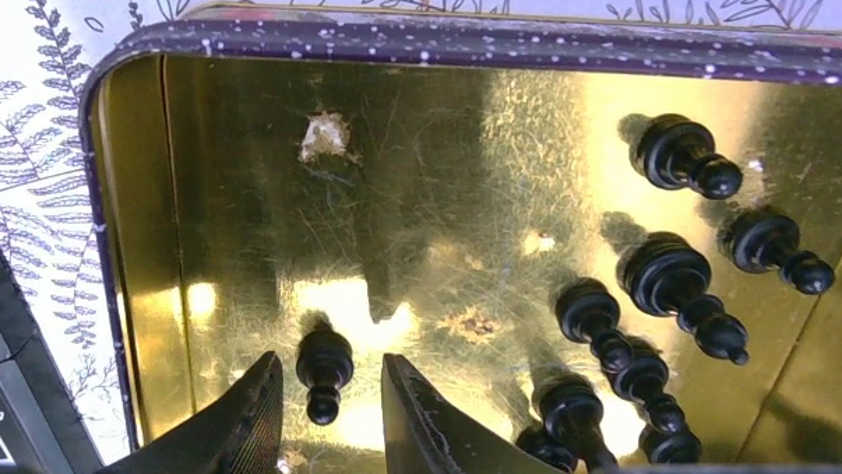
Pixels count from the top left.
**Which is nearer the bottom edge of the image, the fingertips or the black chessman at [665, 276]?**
the fingertips

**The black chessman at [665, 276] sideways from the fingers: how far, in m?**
0.080 to the right

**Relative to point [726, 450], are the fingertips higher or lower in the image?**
higher

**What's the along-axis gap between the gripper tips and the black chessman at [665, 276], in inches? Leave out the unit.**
0.6

